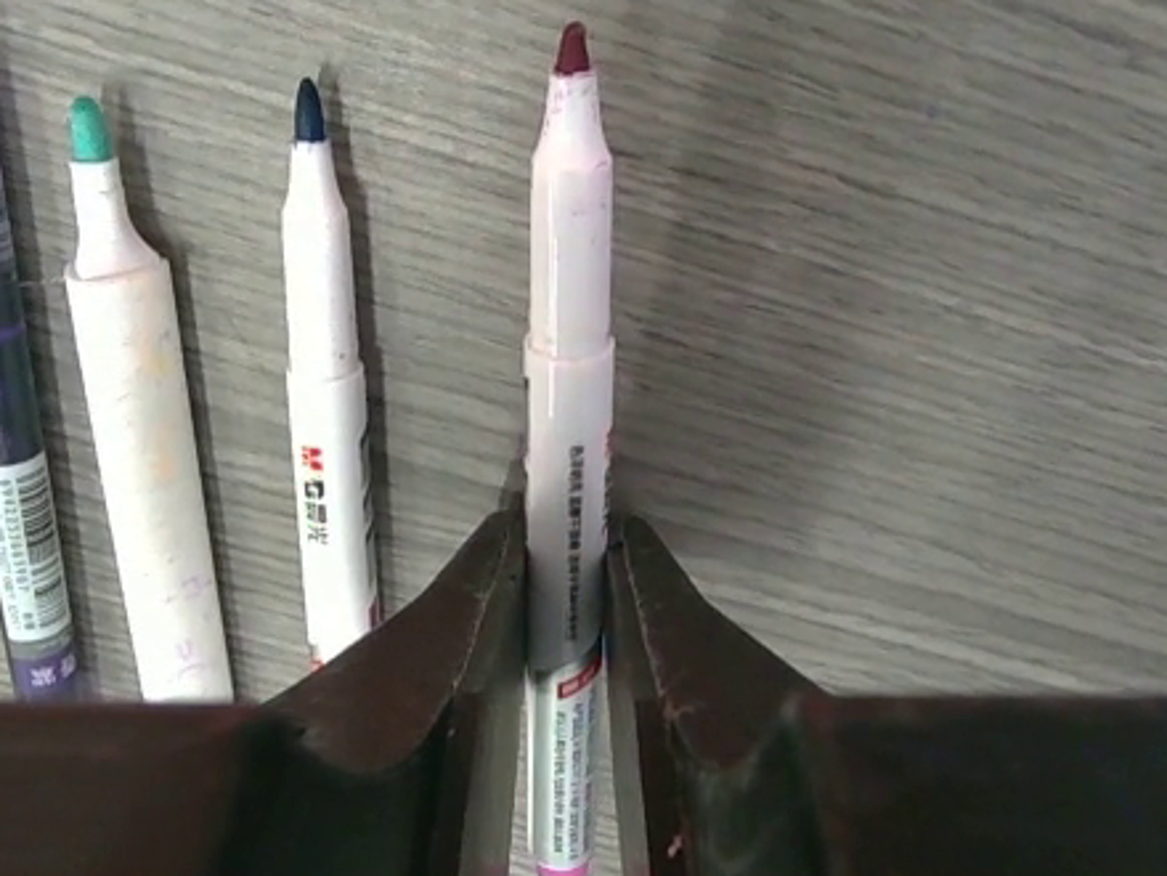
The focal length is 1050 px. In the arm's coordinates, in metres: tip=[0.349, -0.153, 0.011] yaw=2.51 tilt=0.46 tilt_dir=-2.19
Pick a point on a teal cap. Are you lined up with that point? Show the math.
Teal cap: at (91, 136)
Where the gripper would land: (564, 537)
Offset right in the image ≈ -0.056 m
Offset up in the image ≈ 0.057 m
Image right, in the arm's axes = (cos(yaw), sin(yaw)) = (cos(2.51), sin(2.51)) = (-0.807, 0.590)
Image up, in the arm's axes = (-sin(yaw), cos(yaw)) = (-0.590, -0.807)
Move = offset right × image right + offset up × image up = -0.056 × (-0.807, 0.590) + 0.057 × (-0.590, -0.807) = (0.012, -0.079) m
Target = tip + move = (0.349, -0.153) + (0.012, -0.079) = (0.361, -0.232) m
Distance to move = √(0.012² + (-0.079)²) = 0.080 m
Lined up (within 0.02 m)? 0.080 ≥ 0.02, so no
